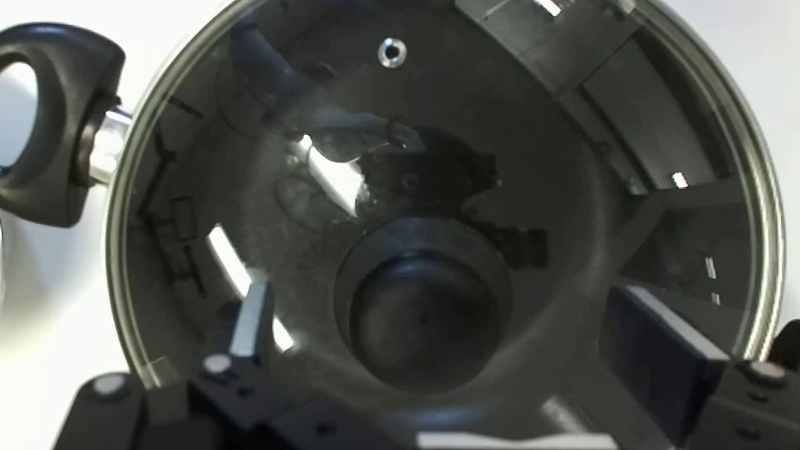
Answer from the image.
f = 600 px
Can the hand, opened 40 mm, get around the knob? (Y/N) N
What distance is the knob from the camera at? 175 mm
